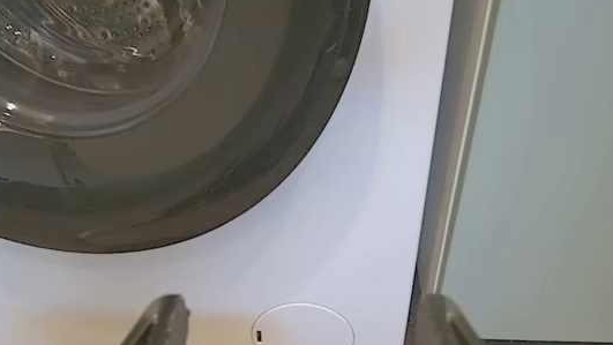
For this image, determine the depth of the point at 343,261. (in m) approx. 0.548 metres
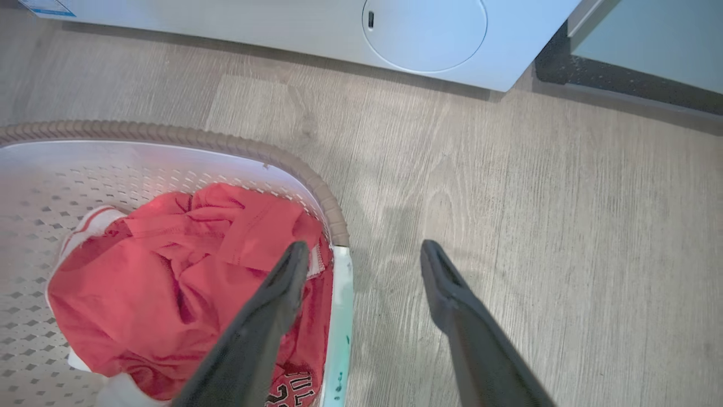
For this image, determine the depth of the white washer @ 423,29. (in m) approx. 0.244 metres
